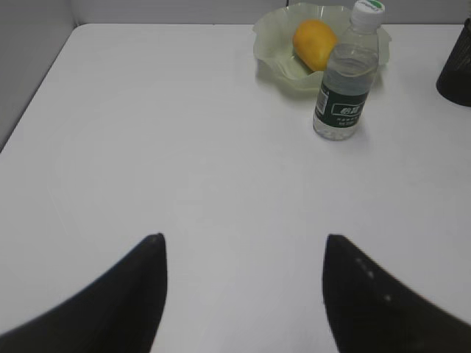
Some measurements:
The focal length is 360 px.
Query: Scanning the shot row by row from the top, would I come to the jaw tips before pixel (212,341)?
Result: Yes.
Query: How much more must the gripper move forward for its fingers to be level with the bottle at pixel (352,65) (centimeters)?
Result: 31.3 cm.
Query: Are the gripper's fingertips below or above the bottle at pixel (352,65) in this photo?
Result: In the photo, the gripper's fingertips are below the bottle at pixel (352,65).
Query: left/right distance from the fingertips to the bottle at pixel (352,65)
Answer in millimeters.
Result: Approximately 123 mm to the right.
